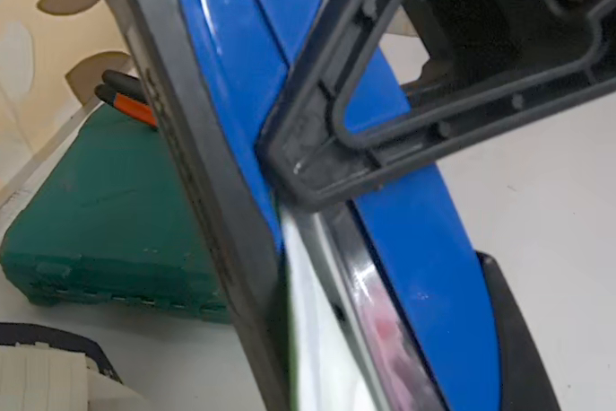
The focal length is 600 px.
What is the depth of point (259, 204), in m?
0.102
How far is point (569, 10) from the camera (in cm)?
12.2
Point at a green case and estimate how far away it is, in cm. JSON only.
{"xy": [101, 239], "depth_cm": 45.6}
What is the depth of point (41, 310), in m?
0.485
